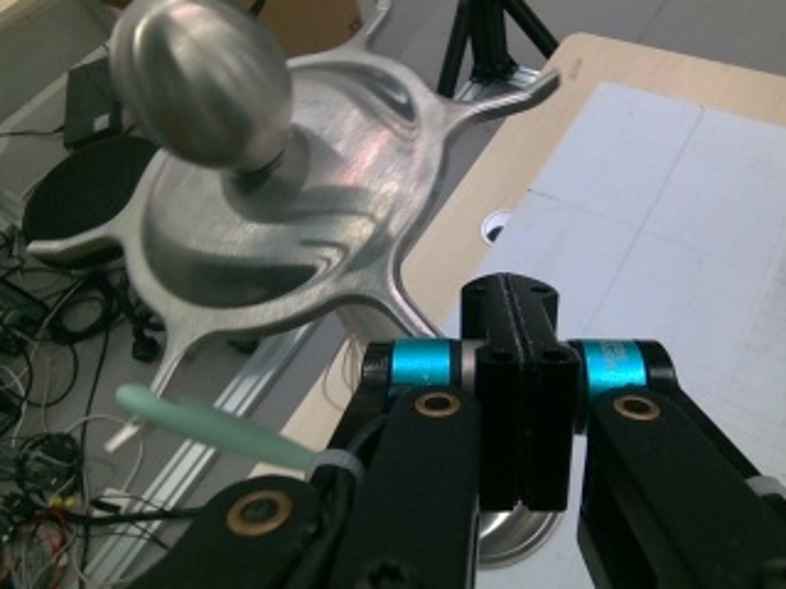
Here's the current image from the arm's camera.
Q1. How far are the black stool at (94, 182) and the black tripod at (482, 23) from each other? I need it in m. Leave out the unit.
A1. 1.012

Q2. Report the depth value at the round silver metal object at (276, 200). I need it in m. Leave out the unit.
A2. 0.120

